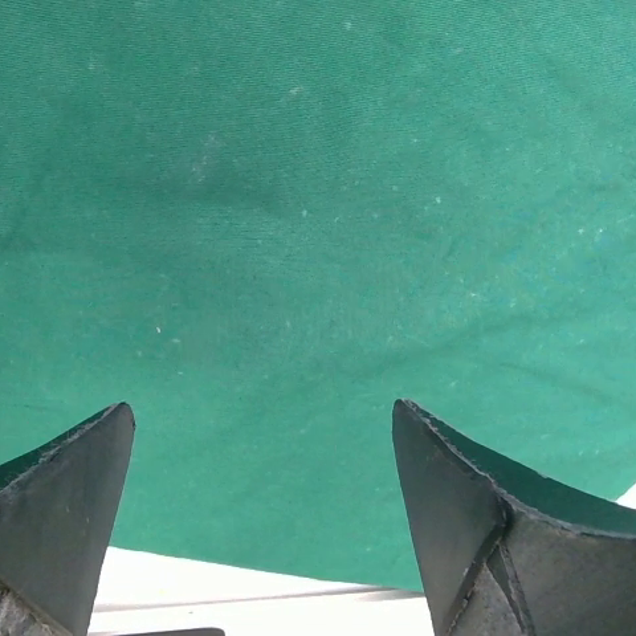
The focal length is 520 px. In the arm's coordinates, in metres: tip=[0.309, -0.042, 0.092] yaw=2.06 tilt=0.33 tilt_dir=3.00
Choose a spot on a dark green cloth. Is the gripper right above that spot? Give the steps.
Dark green cloth: pixel (255, 221)
Where the gripper would land: (232, 282)
Gap right in the image ≈ 0.010 m
Gap up in the image ≈ 0.025 m
Image right, in the arm's axes = (cos(yaw), sin(yaw)) = (cos(2.06), sin(2.06)) = (-0.470, 0.883)
Image up, in the arm's axes = (-sin(yaw), cos(yaw)) = (-0.883, -0.470)
Move = gap right · image right + gap up · image up = 0.010 · (-0.470, 0.883) + 0.025 · (-0.883, -0.470) = (-0.027, -0.003) m
New position = tip + move = (0.309, -0.042) + (-0.027, -0.003) = (0.282, -0.045) m
Distance to move = √((-0.027)² + (-0.003)²) = 0.027 m
Lined up (within 0.02 m)? 0.027 ≥ 0.02, so no
